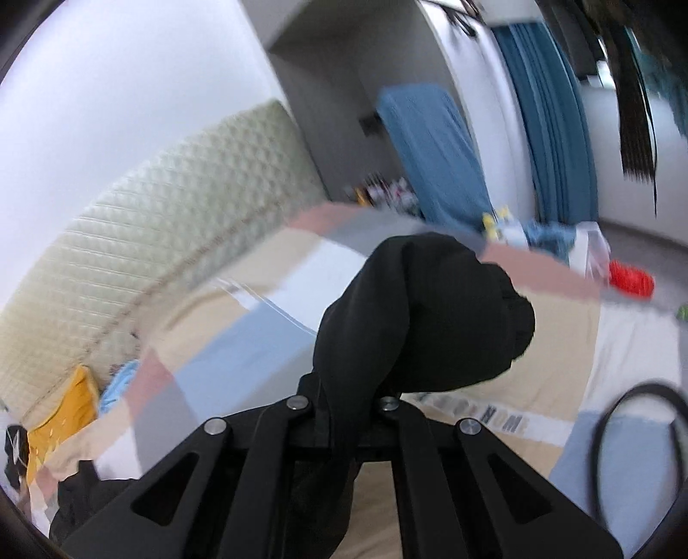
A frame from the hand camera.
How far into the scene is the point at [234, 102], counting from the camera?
72.9 cm

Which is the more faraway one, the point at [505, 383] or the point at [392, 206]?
The point at [392, 206]

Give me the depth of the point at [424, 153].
57.6 cm

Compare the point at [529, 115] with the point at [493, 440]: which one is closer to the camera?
The point at [493, 440]

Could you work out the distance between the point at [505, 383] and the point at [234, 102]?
109.2 cm

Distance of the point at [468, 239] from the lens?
49.1 cm

